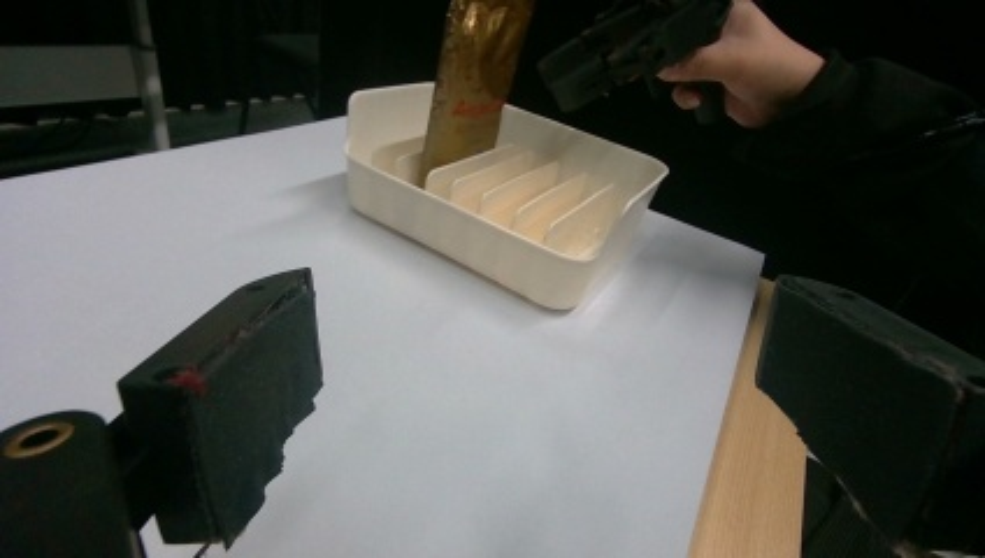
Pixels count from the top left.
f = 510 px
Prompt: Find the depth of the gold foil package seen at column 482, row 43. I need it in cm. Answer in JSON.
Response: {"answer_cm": 35.2}

